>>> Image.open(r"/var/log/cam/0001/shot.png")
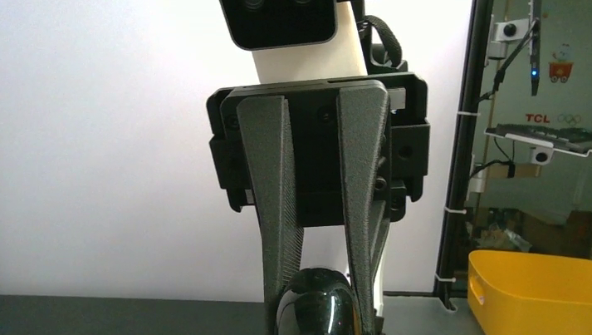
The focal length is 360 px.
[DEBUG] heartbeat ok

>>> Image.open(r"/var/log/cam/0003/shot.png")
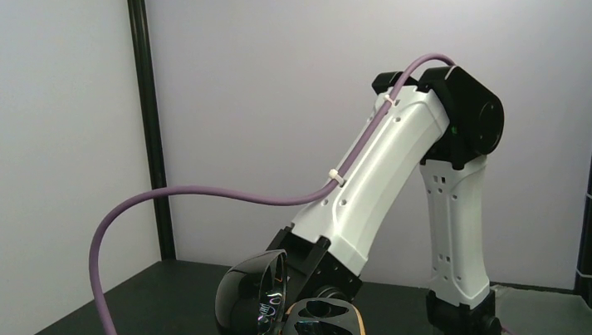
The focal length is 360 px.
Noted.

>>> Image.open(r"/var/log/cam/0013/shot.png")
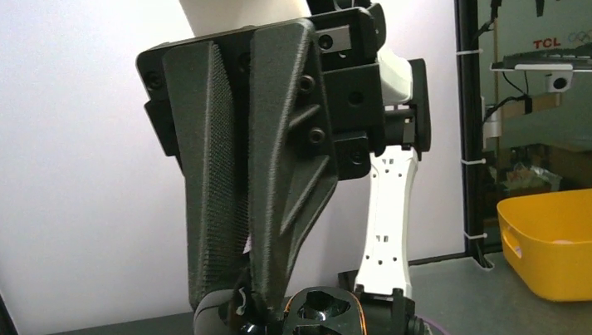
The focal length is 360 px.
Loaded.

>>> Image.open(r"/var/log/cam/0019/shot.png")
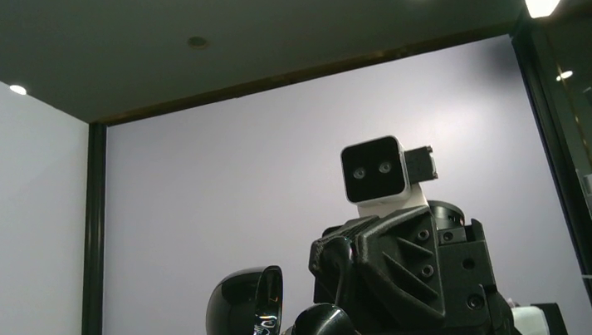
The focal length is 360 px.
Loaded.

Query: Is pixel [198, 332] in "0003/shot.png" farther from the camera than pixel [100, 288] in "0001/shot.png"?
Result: nope
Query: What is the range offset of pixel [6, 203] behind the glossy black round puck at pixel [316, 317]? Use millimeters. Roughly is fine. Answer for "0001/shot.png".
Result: 697
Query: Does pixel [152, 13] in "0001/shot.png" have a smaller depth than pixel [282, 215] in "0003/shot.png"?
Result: yep
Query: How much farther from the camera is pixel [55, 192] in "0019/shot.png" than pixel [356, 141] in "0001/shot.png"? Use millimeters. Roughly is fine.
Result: 691
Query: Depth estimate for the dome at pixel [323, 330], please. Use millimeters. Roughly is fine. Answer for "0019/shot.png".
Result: 73
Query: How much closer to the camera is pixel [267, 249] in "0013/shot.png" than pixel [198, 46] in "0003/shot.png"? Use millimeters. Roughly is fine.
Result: 806
